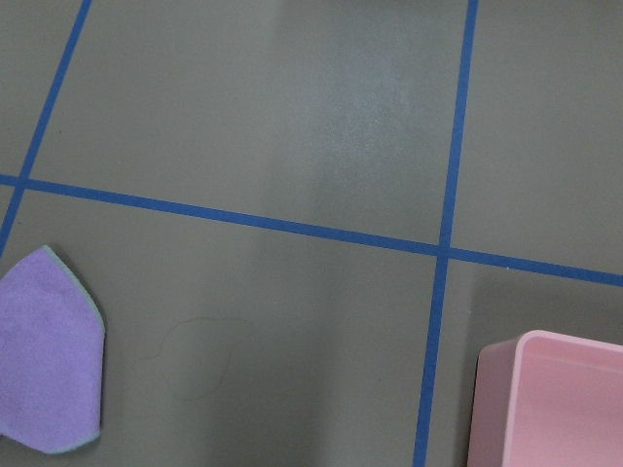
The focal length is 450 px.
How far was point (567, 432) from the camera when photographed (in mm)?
359

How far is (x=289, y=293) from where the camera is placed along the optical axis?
396 mm

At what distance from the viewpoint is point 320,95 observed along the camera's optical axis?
43.9cm

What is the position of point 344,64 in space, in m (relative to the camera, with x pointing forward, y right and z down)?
(0.446, 0.031, -0.166)

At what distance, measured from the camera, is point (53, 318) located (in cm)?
38.7

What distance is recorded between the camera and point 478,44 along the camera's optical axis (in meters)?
0.446

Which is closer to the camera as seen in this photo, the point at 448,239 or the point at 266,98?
the point at 448,239

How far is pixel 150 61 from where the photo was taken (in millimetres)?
455

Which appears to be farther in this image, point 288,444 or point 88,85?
point 88,85

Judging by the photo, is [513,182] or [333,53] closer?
[513,182]

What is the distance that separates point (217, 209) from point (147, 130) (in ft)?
0.356

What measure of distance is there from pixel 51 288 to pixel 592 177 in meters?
0.494

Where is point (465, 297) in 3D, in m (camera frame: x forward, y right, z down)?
(0.389, 0.132, 0.056)

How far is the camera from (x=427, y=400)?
0.371 metres

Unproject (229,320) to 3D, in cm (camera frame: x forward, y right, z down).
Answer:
(39.3, -7.3, 7.7)

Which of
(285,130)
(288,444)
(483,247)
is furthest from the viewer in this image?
(285,130)

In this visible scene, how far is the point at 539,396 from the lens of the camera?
366mm

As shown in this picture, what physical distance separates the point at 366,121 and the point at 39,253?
32.1cm

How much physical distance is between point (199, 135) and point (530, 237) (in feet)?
1.049

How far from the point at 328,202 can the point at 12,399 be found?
12.49 inches

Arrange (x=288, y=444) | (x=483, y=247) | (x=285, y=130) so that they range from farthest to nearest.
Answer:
1. (x=285, y=130)
2. (x=483, y=247)
3. (x=288, y=444)

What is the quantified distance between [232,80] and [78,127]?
0.518 feet

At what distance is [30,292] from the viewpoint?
1.287 feet
